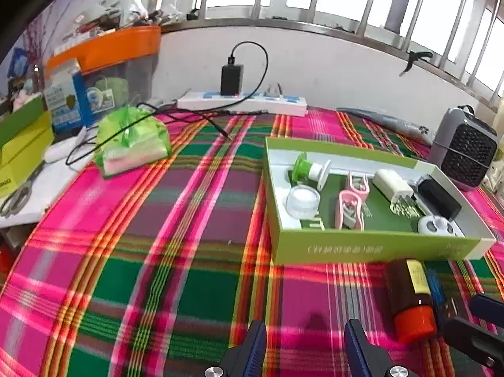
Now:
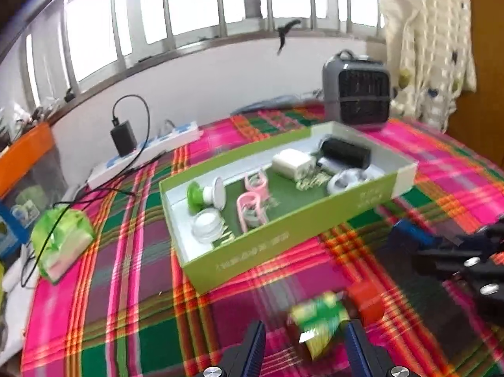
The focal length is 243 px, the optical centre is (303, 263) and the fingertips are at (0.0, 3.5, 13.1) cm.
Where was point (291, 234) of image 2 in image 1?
[382, 250]
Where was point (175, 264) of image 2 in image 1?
[255, 222]
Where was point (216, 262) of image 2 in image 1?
[310, 242]
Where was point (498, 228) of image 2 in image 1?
out of view
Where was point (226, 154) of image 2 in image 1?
[333, 145]
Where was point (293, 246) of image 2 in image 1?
[375, 261]
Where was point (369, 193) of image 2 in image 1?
[453, 247]
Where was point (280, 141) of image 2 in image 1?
[385, 159]
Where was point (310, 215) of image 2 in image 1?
[401, 241]
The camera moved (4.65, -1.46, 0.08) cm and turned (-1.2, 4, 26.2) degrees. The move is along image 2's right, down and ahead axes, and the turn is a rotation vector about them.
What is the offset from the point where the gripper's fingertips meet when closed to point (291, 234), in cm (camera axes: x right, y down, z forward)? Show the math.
In image 1: (382, 250)
Lens distortion: small
Without the rotation = (382, 250) rotated by (1.2, -4, -26.2) degrees = (350, 216)
Disparity in x = 350 - 291 = 59 px
Pixels from centre = 350 - 303 = 47 px
Depth = (focal length * move right - pixels from centre * move ahead) / disparity = (243 * 4.65 - 47 * 0.08) / 59 = (1129.95 - 3.76) / 59 = 1126.19 / 59 = 19.1 cm
Right of the camera = (x - centre x) * depth / focal length = (291 - 303) * 19.1 / 243 = -0.9 cm
Down from the camera = (y - centre y) * depth / focal length = (234 - 263) * 19.1 / 243 = -2.3 cm
From the fingertips = (right, down, depth) - fingertips = (-0.9, -2.3, 19.1) - (0.0, 3.5, 13.1) = (-0.9, -5.8, 6.0) cm
Is that point where the fingertips would close? no
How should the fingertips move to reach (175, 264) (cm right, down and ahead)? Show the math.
In image 1: (255, 222)
Lens distortion: too large to triangulate
Depth by eye ≈ 19.1 cm
Right of the camera ≈ -11.2 cm
Down from the camera ≈ 0.1 cm
From the fingertips = (right, down, depth) - fingertips = (-11.2, 0.1, 19.1) - (0.0, 3.5, 13.1) = (-11.2, -3.4, 6.0) cm
Is that point where the fingertips would close? no
